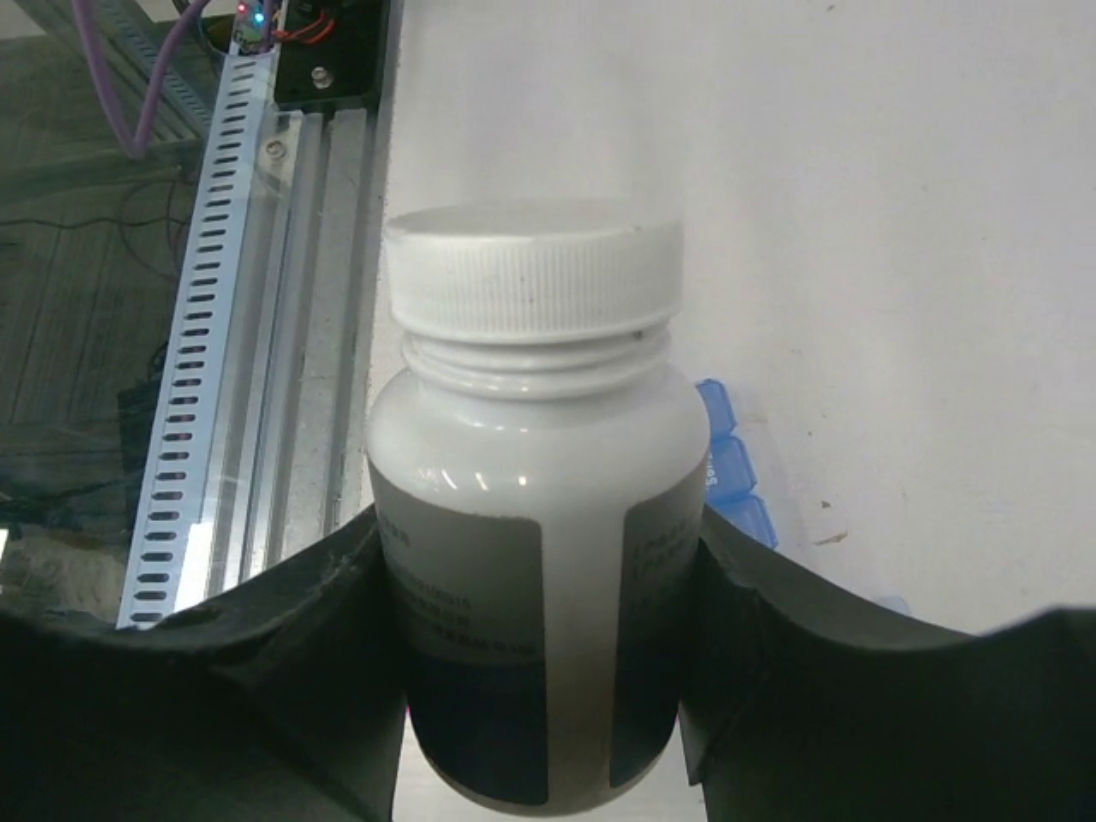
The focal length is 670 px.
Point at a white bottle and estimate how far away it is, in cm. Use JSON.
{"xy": [538, 437], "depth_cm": 8.5}
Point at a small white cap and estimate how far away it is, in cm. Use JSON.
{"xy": [565, 269], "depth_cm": 7.7}
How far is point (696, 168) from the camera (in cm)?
37.8
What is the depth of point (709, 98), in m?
0.391
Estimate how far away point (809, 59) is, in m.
0.392
